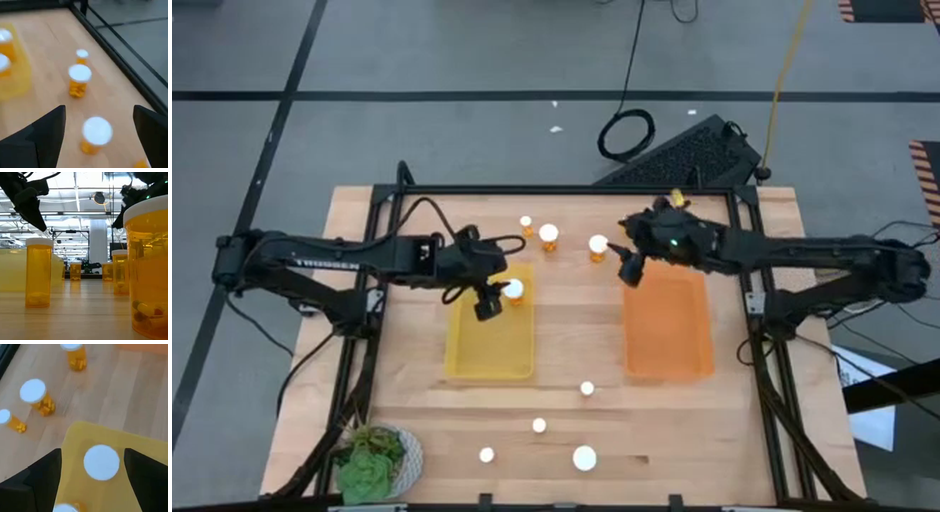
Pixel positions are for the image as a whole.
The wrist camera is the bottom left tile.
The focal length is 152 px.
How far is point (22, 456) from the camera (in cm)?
28.2
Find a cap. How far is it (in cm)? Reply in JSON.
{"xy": [101, 462], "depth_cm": 18.8}
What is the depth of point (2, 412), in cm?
24.7
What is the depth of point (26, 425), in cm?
30.3
